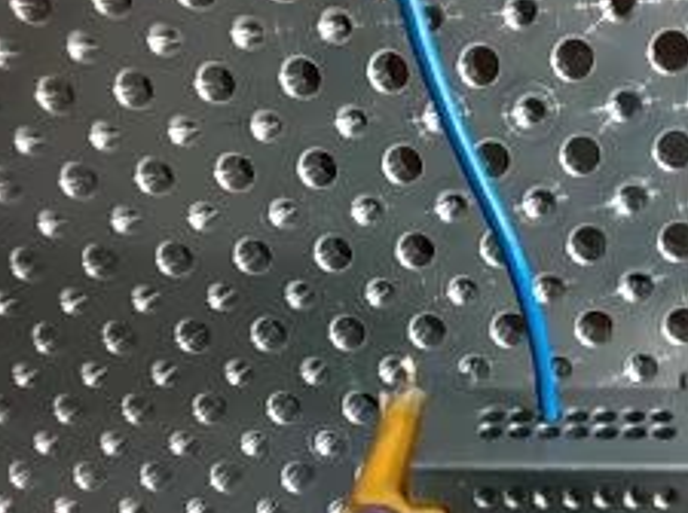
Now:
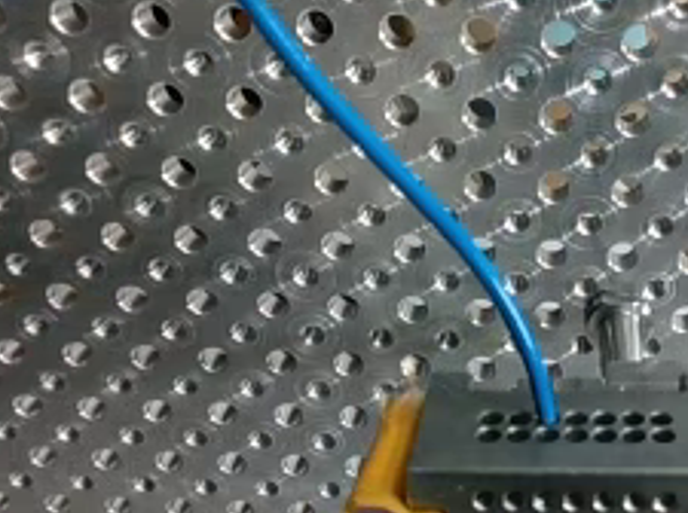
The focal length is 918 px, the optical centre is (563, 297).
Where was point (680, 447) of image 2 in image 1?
moved
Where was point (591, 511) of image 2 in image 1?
moved
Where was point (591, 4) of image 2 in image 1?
out of view
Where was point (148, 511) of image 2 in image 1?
out of view
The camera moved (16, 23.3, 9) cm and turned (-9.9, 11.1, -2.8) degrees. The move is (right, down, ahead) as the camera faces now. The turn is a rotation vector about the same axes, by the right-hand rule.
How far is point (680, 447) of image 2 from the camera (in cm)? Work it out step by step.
In image 1: it moved, so can't triangulate
Depth by eye: about 12.4 cm
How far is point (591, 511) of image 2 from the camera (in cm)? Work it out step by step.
In image 1: it moved, so can't triangulate
Depth by eye: about 12.2 cm
